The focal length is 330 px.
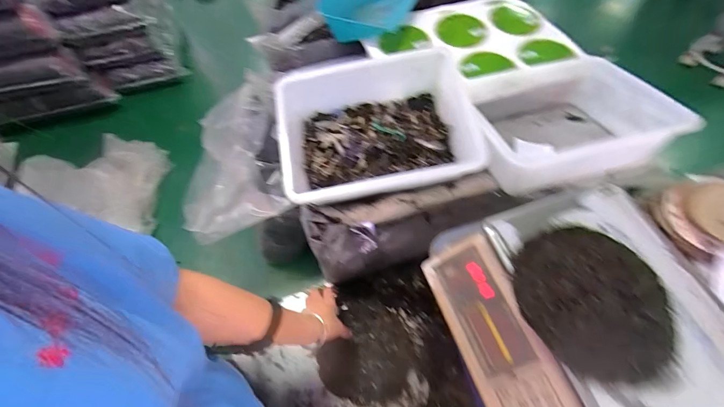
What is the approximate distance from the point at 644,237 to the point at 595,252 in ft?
0.308

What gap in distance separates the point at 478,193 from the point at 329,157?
0.306 metres

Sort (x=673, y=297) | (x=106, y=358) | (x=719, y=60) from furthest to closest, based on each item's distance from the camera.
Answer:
(x=719, y=60) > (x=673, y=297) > (x=106, y=358)

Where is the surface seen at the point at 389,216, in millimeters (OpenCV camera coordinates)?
(52, 24, 623)

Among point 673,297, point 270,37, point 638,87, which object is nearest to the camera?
point 673,297

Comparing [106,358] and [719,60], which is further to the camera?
[719,60]

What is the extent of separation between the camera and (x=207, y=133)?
4.977ft

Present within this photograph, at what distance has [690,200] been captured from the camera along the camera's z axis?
0.611m

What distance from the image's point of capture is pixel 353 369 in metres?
0.650

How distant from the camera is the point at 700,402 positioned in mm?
367

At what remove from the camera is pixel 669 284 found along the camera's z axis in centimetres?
42.1

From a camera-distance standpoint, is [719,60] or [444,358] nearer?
[444,358]

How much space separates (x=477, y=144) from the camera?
585mm

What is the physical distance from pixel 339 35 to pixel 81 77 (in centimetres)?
189.3

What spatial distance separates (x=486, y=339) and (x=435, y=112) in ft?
1.472

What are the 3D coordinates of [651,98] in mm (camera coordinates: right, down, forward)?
(609, -221, 686)

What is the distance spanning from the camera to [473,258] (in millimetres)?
499

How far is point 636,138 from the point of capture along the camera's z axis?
0.531 metres

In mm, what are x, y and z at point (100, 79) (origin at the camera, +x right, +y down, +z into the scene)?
(-1558, -740, 1943)

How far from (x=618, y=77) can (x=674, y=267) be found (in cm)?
44.2

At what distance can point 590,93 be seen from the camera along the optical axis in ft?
2.380

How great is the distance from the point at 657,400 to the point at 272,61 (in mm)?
1034

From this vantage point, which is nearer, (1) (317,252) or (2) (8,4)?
(1) (317,252)
